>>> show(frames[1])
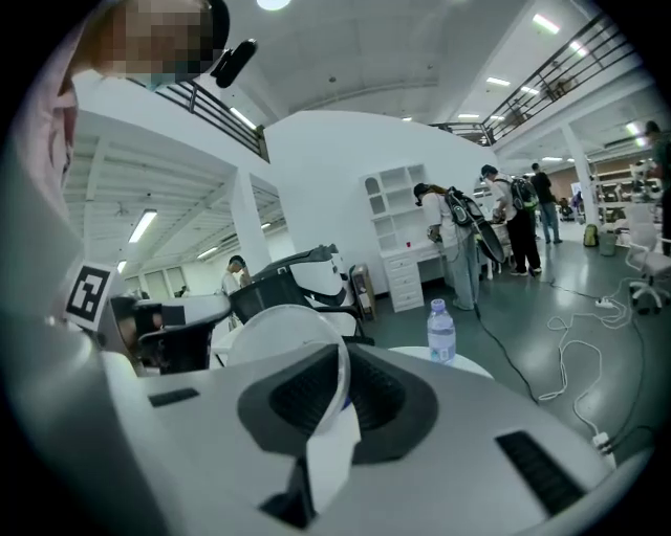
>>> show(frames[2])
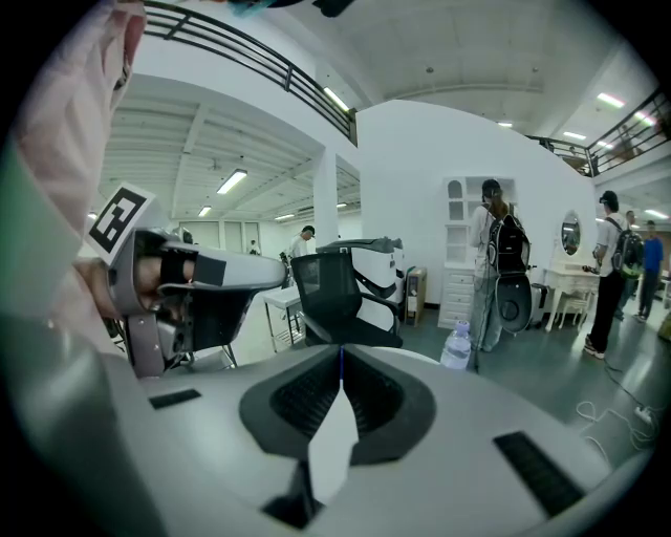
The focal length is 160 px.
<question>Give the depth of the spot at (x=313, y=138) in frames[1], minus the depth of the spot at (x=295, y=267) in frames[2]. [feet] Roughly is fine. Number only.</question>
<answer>4</answer>
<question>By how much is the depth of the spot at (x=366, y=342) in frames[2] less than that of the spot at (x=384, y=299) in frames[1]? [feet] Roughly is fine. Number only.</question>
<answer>5</answer>
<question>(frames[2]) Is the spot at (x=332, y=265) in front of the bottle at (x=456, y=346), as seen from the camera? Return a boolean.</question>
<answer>False</answer>
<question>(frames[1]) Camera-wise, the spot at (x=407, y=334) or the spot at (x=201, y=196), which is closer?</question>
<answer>spot at (x=407, y=334)</answer>
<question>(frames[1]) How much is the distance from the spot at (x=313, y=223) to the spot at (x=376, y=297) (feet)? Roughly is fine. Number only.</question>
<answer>5</answer>
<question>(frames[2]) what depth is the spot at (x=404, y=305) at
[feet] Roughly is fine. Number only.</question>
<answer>6</answer>
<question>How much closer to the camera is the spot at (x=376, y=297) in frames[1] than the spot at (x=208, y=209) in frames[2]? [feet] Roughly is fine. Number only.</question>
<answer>3</answer>
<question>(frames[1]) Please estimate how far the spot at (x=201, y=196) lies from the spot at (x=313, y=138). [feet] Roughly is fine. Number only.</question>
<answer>7</answer>
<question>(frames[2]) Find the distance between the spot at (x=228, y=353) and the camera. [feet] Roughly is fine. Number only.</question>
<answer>4</answer>
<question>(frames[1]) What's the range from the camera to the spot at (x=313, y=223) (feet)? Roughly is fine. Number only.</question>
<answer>8</answer>
